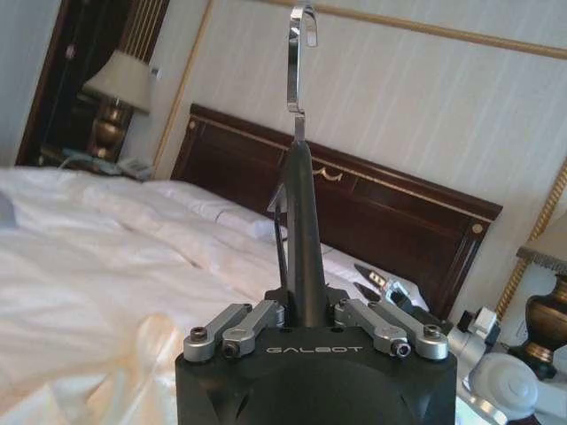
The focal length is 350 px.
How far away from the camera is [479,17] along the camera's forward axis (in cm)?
180.2

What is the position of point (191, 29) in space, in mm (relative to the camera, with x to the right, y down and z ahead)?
(-684, -1342, 2472)

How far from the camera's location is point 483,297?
174.1 cm

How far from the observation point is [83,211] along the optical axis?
1.17 metres

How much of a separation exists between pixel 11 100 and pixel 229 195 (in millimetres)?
2259

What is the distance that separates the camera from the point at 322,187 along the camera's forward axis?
2.03 m

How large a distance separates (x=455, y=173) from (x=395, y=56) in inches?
28.98

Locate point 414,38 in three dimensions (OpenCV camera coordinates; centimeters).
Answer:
(69.5, -98.9, 191.6)

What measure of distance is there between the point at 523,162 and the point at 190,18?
7.582 ft

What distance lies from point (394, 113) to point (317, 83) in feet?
1.65

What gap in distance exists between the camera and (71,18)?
9.837 feet

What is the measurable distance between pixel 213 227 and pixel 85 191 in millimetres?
508

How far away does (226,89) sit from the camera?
234.3 cm

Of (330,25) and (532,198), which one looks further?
(330,25)

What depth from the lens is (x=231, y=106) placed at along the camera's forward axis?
2.32 metres

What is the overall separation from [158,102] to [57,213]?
1737mm

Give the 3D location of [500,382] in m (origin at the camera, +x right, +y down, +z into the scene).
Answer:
(0.315, 0.244, 0.518)

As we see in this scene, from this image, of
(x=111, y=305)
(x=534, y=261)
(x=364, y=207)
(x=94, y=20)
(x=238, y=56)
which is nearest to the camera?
(x=111, y=305)

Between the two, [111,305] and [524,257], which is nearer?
[111,305]

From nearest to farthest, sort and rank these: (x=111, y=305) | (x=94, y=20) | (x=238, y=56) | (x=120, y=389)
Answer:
1. (x=120, y=389)
2. (x=111, y=305)
3. (x=238, y=56)
4. (x=94, y=20)

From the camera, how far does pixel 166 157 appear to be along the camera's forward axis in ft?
8.19

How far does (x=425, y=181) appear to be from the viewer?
6.003 feet

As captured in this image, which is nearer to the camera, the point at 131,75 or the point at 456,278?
the point at 456,278
